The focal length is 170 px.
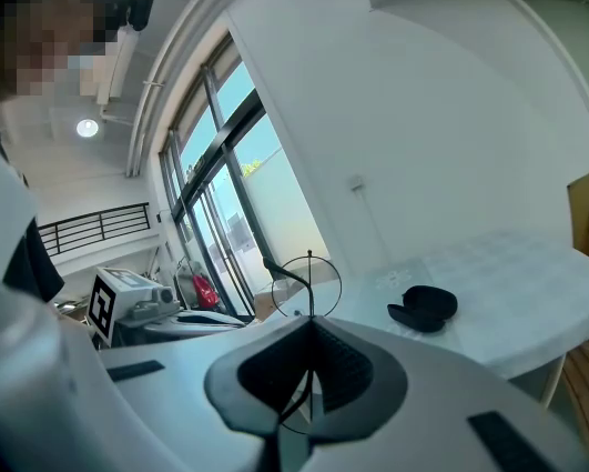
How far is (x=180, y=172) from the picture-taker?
9.840ft

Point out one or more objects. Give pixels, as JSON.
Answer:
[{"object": "glasses", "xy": [308, 284]}]

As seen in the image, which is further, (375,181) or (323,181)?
(323,181)

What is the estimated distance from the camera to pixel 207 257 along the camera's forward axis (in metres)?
2.95

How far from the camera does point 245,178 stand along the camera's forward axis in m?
1.96

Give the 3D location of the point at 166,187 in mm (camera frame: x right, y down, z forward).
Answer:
(-3033, -1128, 3449)

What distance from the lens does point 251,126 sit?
1.75 meters

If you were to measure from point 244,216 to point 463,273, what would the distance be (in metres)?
2.08

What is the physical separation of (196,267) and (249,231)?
5.229ft

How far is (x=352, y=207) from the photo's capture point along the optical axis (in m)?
1.01

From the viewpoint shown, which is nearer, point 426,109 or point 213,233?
point 426,109

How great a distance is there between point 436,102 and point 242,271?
106.42 inches

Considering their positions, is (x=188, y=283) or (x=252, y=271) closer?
(x=252, y=271)

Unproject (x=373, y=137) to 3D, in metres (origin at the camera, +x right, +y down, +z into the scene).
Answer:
(0.448, -0.584, 0.826)

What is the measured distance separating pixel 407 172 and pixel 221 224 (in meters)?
2.44

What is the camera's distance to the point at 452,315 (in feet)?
0.83

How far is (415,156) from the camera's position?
0.72 m

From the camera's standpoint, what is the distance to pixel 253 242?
2108mm
